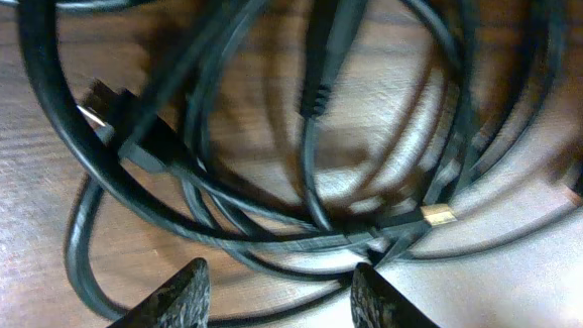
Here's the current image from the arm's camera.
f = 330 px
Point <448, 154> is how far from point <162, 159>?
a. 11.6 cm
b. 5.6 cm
a. 11.6 cm
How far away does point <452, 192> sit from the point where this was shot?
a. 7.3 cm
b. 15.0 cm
b. 15.0 cm
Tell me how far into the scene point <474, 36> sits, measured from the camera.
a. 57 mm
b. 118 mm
b. 118 mm
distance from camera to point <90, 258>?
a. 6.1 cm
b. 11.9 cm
b. 11.9 cm
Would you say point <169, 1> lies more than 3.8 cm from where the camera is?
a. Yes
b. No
a. Yes
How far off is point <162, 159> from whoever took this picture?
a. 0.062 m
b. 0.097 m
b. 0.097 m
